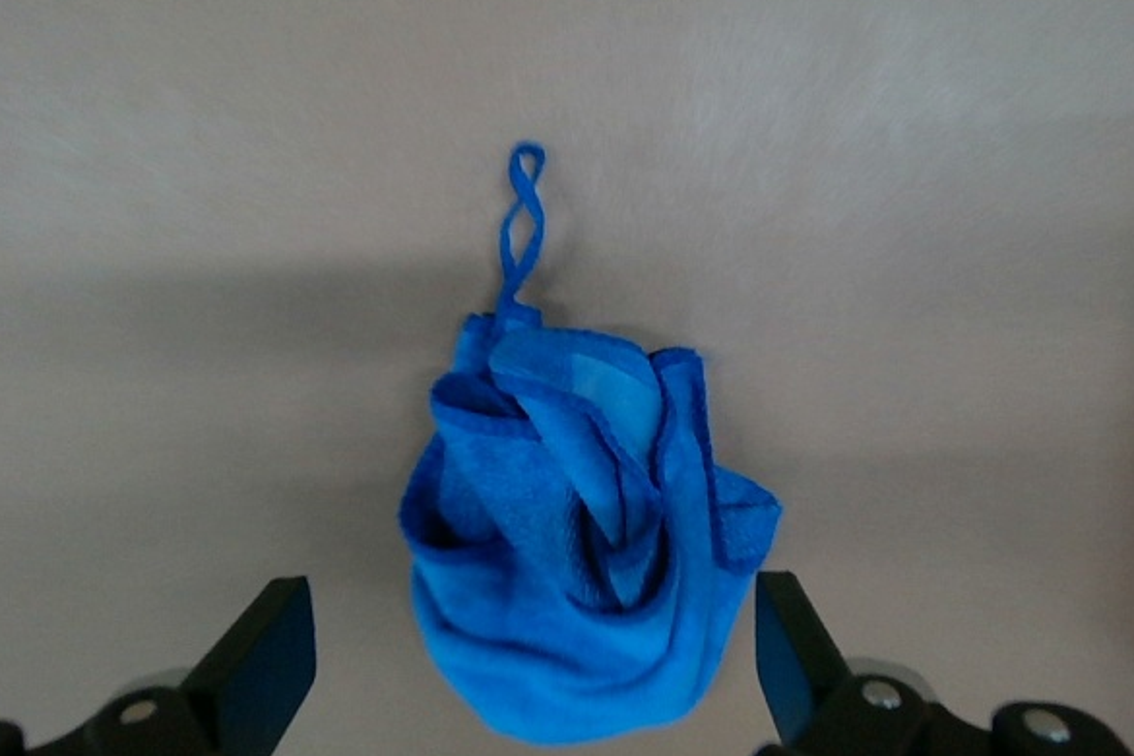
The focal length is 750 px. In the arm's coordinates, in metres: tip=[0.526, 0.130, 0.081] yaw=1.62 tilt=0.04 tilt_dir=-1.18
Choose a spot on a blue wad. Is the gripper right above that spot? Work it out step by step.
Blue wad: pixel (580, 534)
Spot straight below the gripper: (550, 502)
Offset right in the image ≈ 0.008 m
Offset up in the image ≈ -0.010 m
Image right, in the arm's axes = (cos(yaw), sin(yaw)) = (cos(1.62), sin(1.62)) = (-0.049, 0.999)
Image up, in the arm's axes = (-sin(yaw), cos(yaw)) = (-0.999, -0.049)
Move = offset right * image right + offset up * image up = 0.008 * (-0.049, 0.999) + (-0.010) * (-0.999, -0.049) = (0.010, 0.008) m
New position = tip + move = (0.526, 0.130) + (0.010, 0.008) = (0.536, 0.138) m
Distance to move = sqrt(0.010^2 + 0.008^2) = 0.013 m
Lined up (within 0.02 m)? 0.013 < 0.02, so yes
